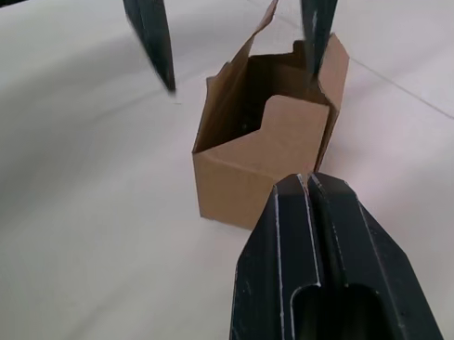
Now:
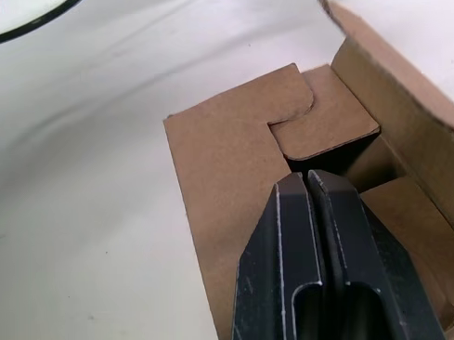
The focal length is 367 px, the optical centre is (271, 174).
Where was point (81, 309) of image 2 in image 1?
[61, 306]
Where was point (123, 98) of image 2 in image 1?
[75, 157]
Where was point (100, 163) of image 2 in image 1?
[62, 205]
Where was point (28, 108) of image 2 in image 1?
out of view
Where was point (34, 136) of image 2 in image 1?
[2, 193]
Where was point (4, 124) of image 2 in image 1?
out of view
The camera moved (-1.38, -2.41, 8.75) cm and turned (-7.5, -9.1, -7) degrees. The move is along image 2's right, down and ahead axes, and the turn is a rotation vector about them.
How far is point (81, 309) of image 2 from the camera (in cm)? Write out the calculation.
Same point in image 1: (61, 306)
Lens distortion: small
With the camera's turn undone = (61, 306) rotated by (7.5, 9.1, 7) degrees = (128, 226)
Parallax in y = 226 − 309 = -83 px
Pixels from centre = 226 − 174 = 52 px
Depth = (focal length × move down − pixels from centre × move ahead) ÷ parallax = (367 × (-2.41) − 52 × 8.75) ÷ (-83) = (-884.47 − 455) ÷ (-83) = -1339.47 ÷ (-83) = 16.1 cm
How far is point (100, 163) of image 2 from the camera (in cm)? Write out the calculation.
Same point in image 1: (62, 205)
Lens distortion: small
With the camera's turn undone = (62, 205) rotated by (7.5, 9.1, 7) degrees = (134, 136)
Parallax in x = 134 − 100 = 34 px
Pixels from centre = 134 − 271 = -137 px
Depth = (focal length × move right − pixels from centre × move ahead) ÷ parallax = (367 × (-1.38) − (-137) × 8.75) ÷ 34 = (-506.46 − (-1198.75)) ÷ 34 = 692.29 ÷ 34 = 20.4 cm
